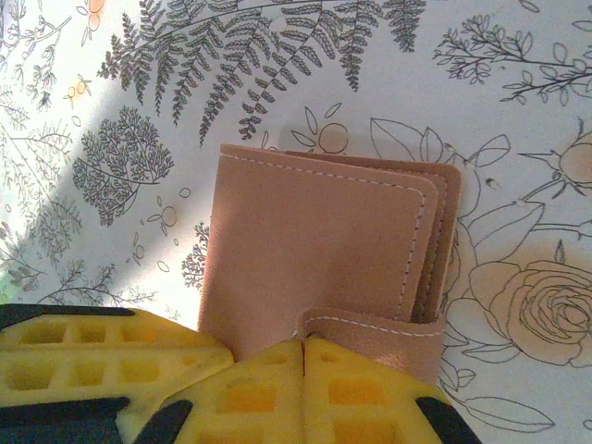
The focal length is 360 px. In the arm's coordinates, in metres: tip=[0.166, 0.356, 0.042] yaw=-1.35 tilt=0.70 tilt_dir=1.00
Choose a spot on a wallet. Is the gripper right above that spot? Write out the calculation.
Wallet: pixel (314, 250)
Where the gripper would land: (346, 333)
Error right in the image ≈ -0.001 m
Error up in the image ≈ 0.028 m
Image right, in the arm's axes = (cos(yaw), sin(yaw)) = (cos(-1.35), sin(-1.35)) = (0.219, -0.976)
Image up, in the arm's axes = (-sin(yaw), cos(yaw)) = (0.976, 0.219)
Move = error right × image right + error up × image up = -0.001 × (0.219, -0.976) + 0.028 × (0.976, 0.219) = (0.027, 0.007) m
Goal = tip + move = (0.166, 0.356) + (0.027, 0.007) = (0.193, 0.363) m
Length of the move = √(0.027² + 0.007²) = 0.028 m
Lined up (within 0.02 m)? 0.028 ≥ 0.02, so no
